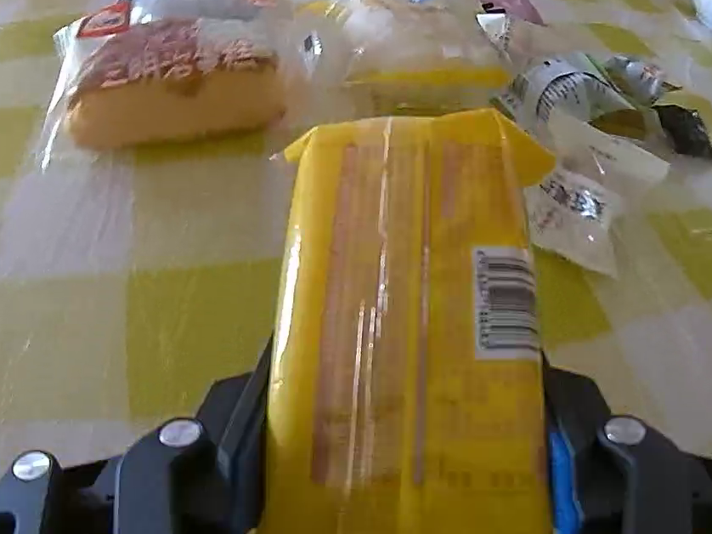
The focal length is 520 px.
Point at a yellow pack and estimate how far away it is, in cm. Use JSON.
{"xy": [404, 436], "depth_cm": 8.0}
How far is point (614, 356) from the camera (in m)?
0.176
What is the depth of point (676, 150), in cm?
29.4
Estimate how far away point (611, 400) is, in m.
0.162
